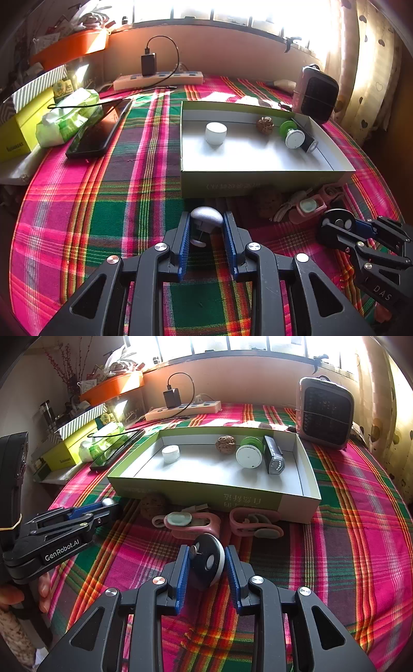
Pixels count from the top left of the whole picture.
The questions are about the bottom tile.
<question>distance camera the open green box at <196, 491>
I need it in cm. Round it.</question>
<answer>15 centimeters</answer>
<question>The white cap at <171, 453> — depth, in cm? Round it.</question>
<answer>23 centimeters</answer>
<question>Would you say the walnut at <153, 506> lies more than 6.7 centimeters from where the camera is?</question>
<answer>yes</answer>
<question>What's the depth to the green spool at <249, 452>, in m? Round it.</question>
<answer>0.19 meters</answer>
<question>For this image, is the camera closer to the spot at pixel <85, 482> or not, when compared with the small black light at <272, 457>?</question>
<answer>no</answer>
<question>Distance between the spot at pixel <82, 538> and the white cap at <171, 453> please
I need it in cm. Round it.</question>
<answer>17 centimeters</answer>
